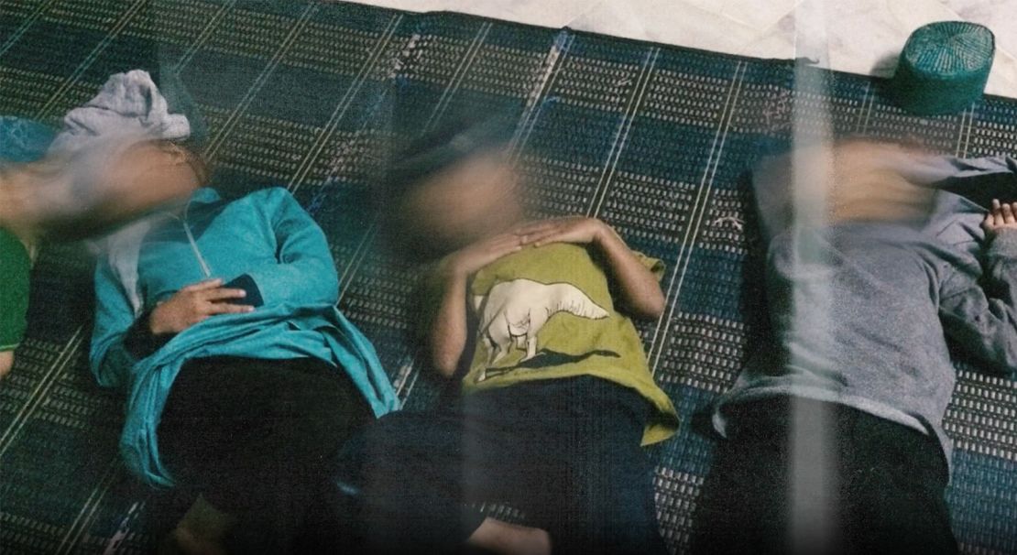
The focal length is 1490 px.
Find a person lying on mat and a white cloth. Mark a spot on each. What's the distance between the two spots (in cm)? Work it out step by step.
Person lying on mat: at (227, 354), depth ≈ 265.2 cm
White cloth: at (107, 138), depth ≈ 292.9 cm
Difference in the image plane ≈ 50.1 cm
Depth difference = 292.9 - 265.2 = 27.7 cm
Straight-line distance = √(difference in the image plane² + depth difference²) = √(50.1² + 27.7²) = 57.2 cm
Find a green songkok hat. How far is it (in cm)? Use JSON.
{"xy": [943, 67], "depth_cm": 289.0}
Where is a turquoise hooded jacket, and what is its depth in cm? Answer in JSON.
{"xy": [260, 331], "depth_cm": 267.2}
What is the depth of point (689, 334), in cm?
272.5
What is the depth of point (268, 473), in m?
2.539
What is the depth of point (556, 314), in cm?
265.1
